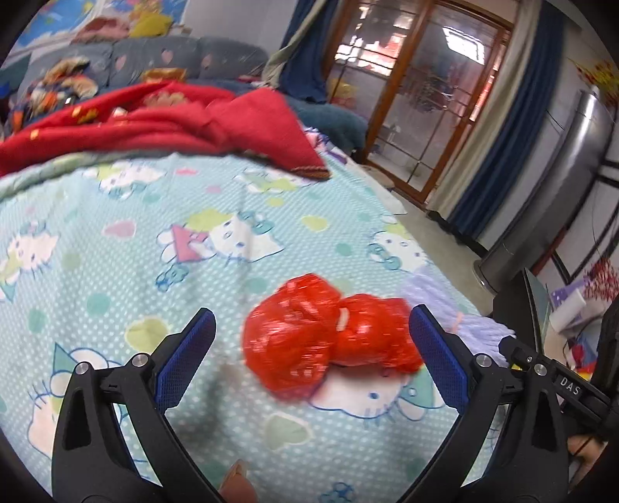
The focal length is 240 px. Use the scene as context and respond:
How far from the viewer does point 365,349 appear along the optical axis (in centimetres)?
12.9

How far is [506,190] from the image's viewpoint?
1.373m

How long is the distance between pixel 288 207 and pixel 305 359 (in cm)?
20.1

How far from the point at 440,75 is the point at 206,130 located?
2.369m

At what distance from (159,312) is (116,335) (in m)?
0.038

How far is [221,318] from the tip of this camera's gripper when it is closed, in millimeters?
68

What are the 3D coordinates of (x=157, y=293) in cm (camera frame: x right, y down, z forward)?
(-11.2, 3.5, 14.8)

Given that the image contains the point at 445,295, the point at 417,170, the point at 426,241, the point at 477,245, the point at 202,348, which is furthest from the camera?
the point at 417,170

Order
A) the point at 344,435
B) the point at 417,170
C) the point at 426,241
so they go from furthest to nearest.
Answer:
the point at 417,170 → the point at 426,241 → the point at 344,435

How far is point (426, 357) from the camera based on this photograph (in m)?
0.087

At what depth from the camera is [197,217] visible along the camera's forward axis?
0.222 metres

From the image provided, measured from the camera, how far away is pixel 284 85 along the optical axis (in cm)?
188.7

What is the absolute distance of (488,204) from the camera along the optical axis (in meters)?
1.510

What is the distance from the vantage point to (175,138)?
0.960 ft

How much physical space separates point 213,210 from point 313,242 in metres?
0.112

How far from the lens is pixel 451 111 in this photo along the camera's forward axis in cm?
165.5

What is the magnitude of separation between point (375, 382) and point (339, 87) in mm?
2751

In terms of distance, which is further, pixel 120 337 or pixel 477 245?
pixel 477 245

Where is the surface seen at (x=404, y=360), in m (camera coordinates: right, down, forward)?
(0.066, 0.079, 0.143)

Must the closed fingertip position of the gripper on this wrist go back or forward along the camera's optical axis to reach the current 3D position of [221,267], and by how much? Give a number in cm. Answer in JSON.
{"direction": "forward", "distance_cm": 5.5}

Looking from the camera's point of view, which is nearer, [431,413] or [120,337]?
[120,337]

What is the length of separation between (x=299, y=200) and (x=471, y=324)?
253 millimetres

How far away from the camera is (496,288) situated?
1.370 m

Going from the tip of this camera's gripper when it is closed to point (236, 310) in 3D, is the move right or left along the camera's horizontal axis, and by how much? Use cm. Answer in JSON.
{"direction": "left", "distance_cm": 5.2}

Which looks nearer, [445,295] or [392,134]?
[445,295]

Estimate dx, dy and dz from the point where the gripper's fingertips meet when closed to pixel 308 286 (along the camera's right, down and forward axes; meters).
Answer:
(0.000, -0.010, 0.017)

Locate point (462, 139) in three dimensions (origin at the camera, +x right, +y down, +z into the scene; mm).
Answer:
(1362, -950, 1650)
